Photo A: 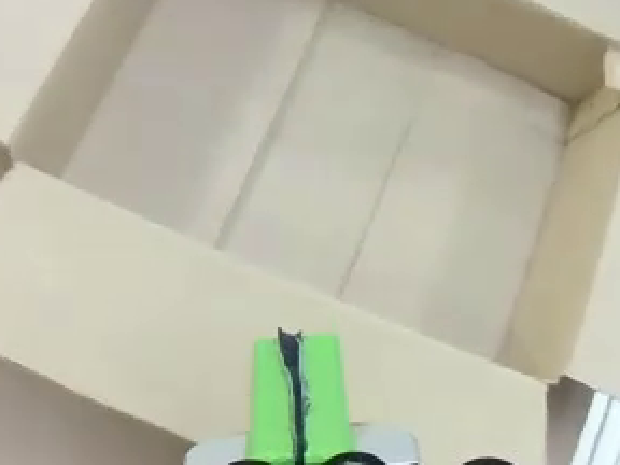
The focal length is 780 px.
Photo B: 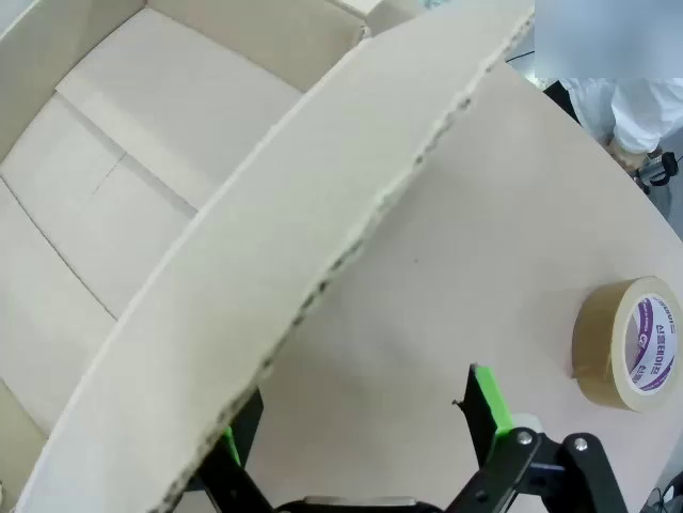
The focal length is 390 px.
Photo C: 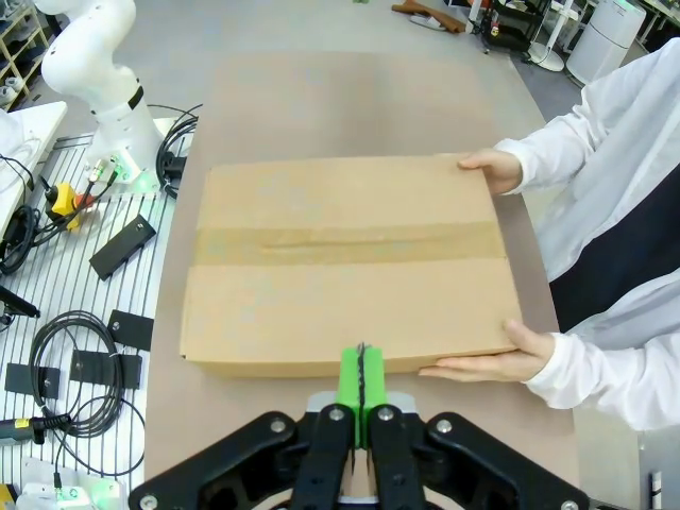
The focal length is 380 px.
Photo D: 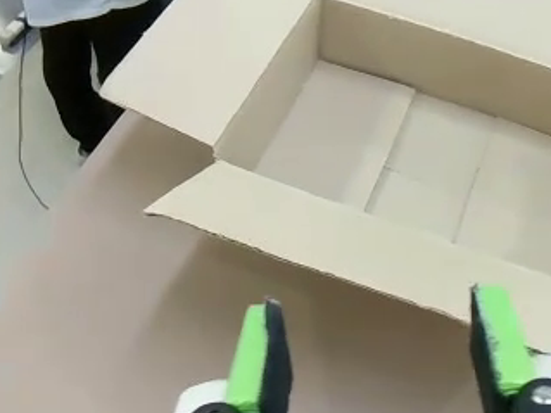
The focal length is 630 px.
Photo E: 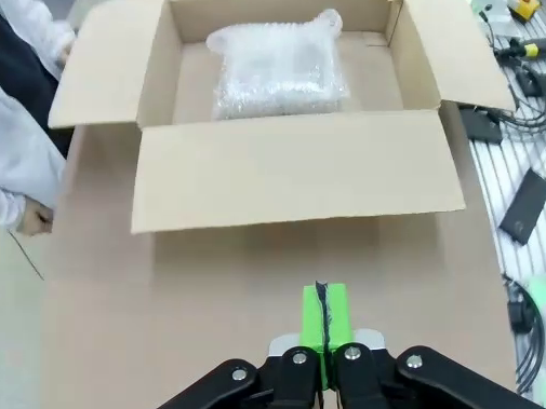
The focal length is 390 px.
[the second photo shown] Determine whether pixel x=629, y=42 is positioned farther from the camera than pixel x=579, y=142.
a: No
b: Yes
b
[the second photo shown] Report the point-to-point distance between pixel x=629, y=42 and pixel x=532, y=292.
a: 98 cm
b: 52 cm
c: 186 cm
b
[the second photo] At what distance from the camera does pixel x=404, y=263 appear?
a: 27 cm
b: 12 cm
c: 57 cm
a
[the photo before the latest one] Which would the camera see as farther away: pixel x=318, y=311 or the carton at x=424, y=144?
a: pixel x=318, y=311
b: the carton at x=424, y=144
b
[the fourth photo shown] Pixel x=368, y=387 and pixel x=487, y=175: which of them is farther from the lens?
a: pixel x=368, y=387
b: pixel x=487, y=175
b
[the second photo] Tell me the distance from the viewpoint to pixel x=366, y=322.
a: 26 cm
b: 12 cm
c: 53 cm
a
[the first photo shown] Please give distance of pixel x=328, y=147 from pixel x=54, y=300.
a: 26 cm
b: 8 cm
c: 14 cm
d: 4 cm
a
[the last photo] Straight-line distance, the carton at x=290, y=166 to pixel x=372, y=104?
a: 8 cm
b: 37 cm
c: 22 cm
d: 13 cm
c
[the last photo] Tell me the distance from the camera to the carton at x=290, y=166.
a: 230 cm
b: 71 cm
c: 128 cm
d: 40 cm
d
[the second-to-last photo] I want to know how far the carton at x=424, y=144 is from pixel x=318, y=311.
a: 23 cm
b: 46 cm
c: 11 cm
a
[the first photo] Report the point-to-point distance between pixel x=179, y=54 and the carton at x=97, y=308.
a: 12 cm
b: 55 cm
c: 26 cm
c
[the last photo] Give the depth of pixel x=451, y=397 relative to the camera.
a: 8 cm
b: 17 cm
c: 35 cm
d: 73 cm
a
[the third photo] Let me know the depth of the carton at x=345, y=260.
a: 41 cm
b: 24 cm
a
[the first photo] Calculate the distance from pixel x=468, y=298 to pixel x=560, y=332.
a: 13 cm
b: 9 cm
b
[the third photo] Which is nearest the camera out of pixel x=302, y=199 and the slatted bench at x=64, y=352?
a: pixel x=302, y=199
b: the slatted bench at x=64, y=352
a
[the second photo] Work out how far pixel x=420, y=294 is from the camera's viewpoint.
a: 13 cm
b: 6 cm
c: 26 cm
c
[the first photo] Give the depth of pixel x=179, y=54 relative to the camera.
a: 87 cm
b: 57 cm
b
